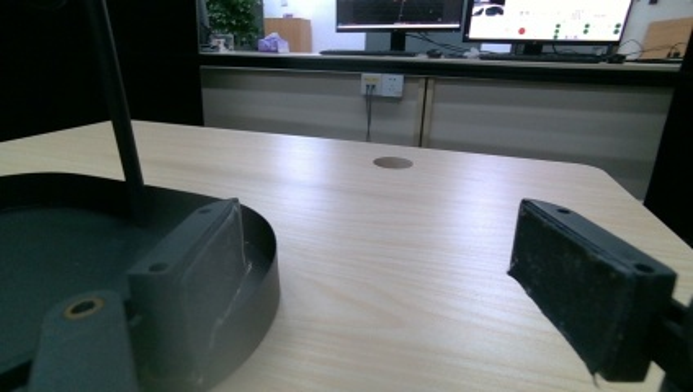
- the point at (301, 265)/the point at (219, 71) farther from lens: the point at (219, 71)
- the point at (397, 128)-the point at (141, 275) closer to camera: the point at (141, 275)
- range the point at (219, 71) to the point at (450, 270): 169.7 cm
- depth of the point at (415, 340): 17.8 cm
- camera depth of the point at (291, 240): 26.6 cm
- est. distance the point at (301, 265) to the point at (397, 128): 129.3 cm
- est. distance the point at (291, 240) to the point at (141, 275): 20.5 cm
- measured depth of the point at (450, 270): 23.5 cm
